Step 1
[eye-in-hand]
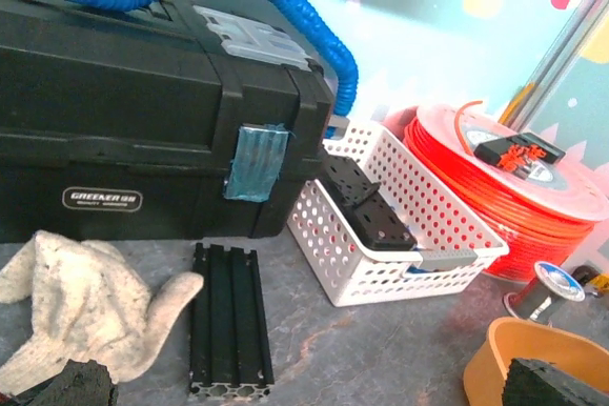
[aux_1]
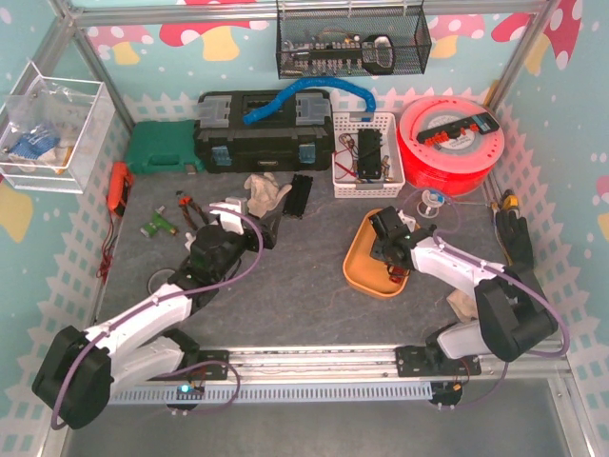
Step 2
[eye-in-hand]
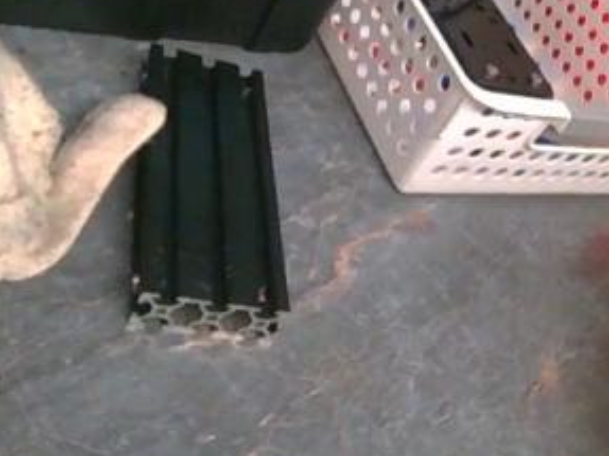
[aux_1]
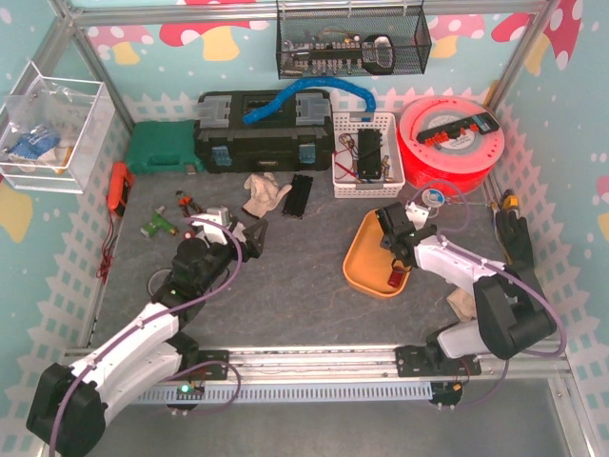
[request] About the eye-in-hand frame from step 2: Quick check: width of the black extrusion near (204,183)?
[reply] A grasp on the black extrusion near (204,183) requires a jaw opening of about 64 mm.
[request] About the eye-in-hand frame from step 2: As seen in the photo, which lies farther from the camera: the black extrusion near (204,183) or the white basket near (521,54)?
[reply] Comparing the black extrusion near (204,183) with the white basket near (521,54), the object at greater depth is the white basket.
